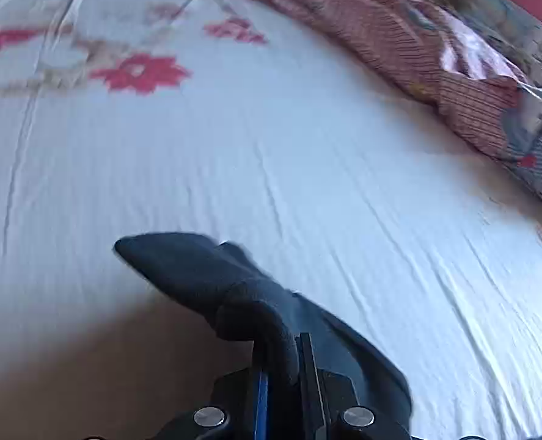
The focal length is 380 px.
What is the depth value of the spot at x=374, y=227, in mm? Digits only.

339

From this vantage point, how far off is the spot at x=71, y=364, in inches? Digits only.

7.2

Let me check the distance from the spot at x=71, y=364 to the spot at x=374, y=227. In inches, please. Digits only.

10.7

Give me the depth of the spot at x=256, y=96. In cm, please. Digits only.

43.1

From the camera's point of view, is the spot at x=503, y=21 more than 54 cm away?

yes

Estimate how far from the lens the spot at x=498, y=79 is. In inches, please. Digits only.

19.4

